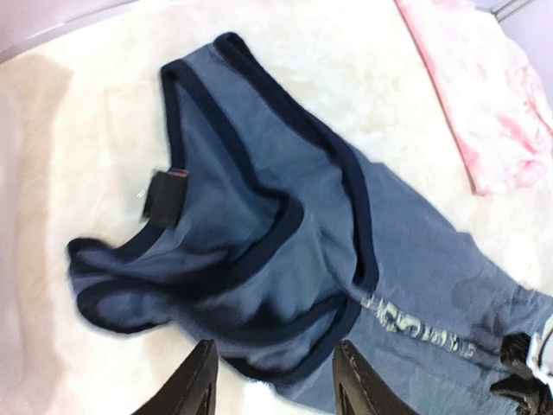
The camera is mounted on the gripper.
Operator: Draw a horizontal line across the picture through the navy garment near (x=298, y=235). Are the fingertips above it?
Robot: no
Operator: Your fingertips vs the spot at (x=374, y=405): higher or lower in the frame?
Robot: higher
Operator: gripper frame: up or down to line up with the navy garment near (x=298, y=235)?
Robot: down
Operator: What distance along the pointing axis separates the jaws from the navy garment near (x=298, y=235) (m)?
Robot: 0.133
